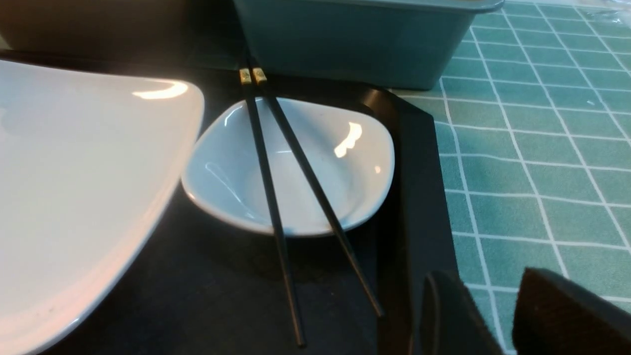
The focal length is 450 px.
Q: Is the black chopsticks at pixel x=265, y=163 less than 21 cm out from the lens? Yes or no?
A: no
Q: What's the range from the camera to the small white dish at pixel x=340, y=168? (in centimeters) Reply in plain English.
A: 31.1 cm.
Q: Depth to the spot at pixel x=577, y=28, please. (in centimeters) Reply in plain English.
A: About 52.0 cm from the camera.
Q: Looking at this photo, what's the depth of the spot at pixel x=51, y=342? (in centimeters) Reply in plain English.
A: Roughly 19.3 cm from the viewpoint.
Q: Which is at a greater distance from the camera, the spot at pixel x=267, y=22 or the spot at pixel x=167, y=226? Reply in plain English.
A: The spot at pixel x=267, y=22 lies farther out.
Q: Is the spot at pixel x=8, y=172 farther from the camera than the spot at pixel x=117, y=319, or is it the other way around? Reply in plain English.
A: The spot at pixel x=8, y=172 is further away.
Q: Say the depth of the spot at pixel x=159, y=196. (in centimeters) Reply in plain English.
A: The spot at pixel x=159, y=196 sits about 27.0 cm away.
